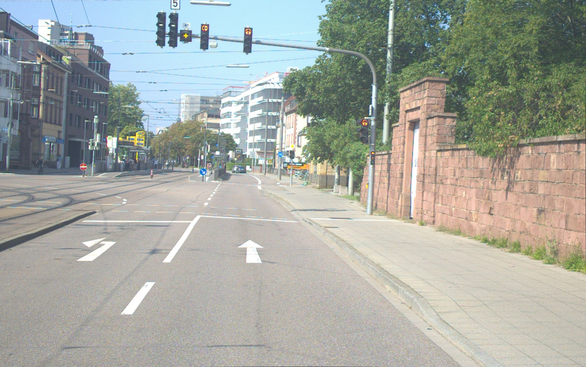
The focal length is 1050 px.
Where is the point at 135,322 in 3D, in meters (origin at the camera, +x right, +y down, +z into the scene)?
(-1.52, 1.38, 10.23)

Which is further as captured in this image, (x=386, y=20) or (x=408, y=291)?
(x=386, y=20)

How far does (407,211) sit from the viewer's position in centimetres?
3143

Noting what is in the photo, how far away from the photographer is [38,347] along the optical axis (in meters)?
8.73

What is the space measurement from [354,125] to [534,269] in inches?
1716

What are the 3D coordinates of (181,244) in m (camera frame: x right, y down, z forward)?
(-2.09, 1.22, 19.88)

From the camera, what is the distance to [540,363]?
26.7ft

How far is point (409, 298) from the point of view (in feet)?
39.9

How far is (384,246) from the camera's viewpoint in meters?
18.9

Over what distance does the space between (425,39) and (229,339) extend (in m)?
35.0

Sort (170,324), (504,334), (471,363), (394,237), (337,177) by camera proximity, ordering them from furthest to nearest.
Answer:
(337,177) > (394,237) > (170,324) > (504,334) > (471,363)

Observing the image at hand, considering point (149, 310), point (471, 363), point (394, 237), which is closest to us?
point (471, 363)

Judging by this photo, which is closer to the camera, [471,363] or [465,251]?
[471,363]

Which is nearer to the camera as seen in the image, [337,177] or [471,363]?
[471,363]

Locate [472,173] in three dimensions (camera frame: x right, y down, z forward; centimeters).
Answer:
(400, -14, 2303)

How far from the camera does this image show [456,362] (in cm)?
834

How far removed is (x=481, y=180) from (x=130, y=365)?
594 inches

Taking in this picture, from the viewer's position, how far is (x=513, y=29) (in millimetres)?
33600

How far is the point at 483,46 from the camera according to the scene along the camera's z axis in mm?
33669

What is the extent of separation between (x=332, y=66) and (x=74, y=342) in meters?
37.0

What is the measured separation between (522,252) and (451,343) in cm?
892

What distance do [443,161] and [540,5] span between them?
11.4 m

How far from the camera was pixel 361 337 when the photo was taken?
9.33 meters
